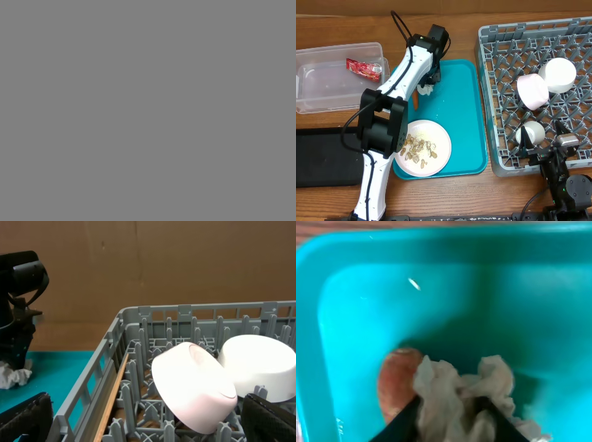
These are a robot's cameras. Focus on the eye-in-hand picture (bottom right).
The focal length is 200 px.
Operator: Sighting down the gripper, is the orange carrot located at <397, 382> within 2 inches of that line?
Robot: yes
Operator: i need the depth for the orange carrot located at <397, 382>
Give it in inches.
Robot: 4.0 inches
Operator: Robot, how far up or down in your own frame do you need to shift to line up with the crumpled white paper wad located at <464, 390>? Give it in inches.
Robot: 0.4 inches up
